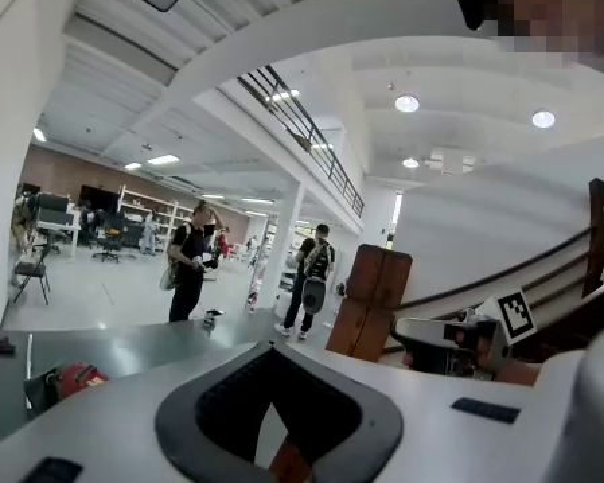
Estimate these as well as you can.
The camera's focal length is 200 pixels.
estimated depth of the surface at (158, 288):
133.1 inches
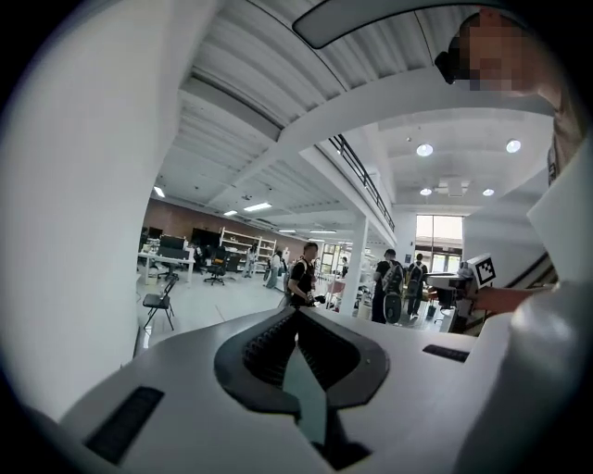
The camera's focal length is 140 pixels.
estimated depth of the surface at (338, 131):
41.2 inches
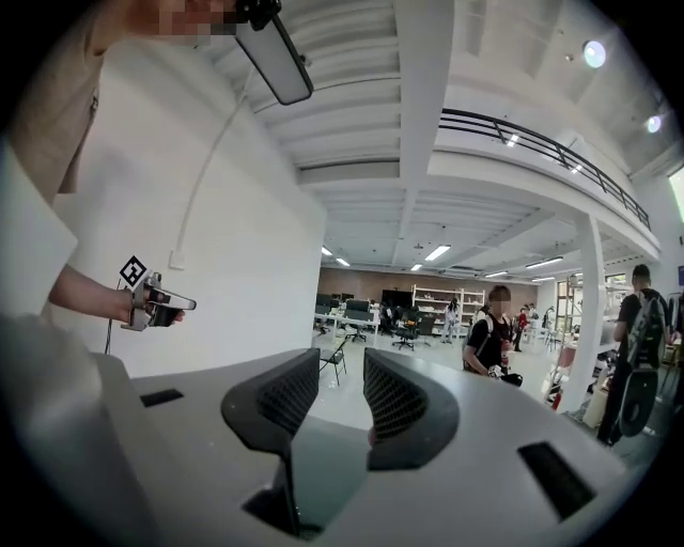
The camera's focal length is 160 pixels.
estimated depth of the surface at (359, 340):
191.3 inches
